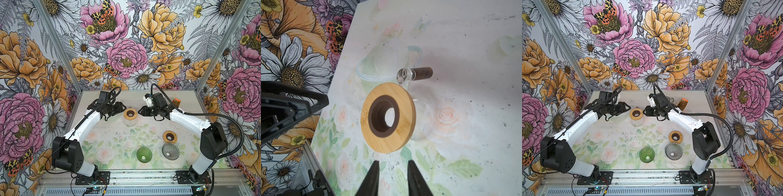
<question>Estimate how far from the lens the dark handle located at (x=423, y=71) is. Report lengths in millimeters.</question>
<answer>209</answer>
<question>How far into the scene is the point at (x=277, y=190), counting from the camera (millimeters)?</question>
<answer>556</answer>
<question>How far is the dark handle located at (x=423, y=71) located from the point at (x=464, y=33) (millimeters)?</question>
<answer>130</answer>
